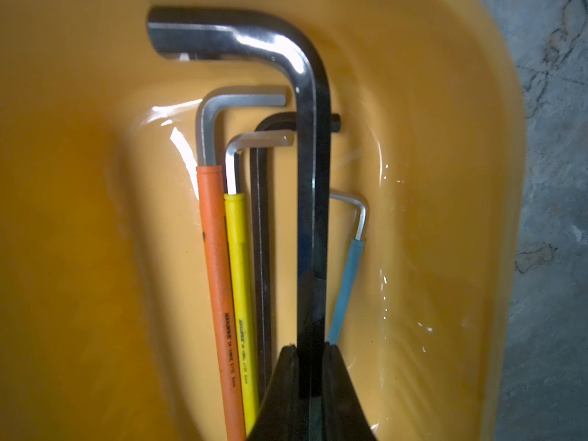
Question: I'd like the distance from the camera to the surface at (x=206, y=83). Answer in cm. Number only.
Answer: 10.5

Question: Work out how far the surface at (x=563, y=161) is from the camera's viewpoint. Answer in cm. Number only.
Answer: 13.0

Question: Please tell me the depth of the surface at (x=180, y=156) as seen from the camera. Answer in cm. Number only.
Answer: 11.4

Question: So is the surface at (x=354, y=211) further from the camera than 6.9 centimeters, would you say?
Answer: Yes.

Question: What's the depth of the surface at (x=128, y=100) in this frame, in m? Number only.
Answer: 0.103

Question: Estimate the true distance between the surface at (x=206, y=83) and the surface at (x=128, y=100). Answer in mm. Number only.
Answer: 32

